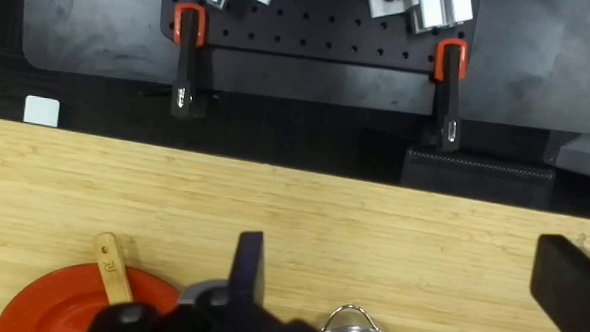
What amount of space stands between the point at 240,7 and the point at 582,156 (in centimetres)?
115.4

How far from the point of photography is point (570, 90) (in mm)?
538

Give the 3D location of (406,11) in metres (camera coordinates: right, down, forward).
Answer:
(0.113, -0.155, 0.508)

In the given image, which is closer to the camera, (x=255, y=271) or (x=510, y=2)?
(x=255, y=271)

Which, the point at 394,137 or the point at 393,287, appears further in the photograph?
the point at 394,137

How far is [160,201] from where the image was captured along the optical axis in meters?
0.536

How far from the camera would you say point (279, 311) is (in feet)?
1.801

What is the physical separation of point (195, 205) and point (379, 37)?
0.261m

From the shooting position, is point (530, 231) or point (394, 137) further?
point (394, 137)

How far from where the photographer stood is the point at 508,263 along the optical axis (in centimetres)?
53.9

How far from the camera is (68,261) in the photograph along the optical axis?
1.793ft

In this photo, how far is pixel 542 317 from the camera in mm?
546

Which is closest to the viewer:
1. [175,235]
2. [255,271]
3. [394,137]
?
[255,271]

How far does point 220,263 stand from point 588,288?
452 mm

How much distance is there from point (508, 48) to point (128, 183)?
1.412ft

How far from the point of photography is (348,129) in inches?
56.98

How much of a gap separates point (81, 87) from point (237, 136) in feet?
1.520

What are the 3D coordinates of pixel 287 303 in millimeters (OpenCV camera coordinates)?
(-9, 153, 549)

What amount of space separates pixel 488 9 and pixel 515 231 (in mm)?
239

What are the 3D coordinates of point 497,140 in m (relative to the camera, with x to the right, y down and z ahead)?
(0.583, -0.074, 1.419)

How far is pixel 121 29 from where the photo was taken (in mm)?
546

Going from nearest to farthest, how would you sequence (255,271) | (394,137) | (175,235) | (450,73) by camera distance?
(255,271) → (450,73) → (175,235) → (394,137)

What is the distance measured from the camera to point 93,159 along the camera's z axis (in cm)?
53.1
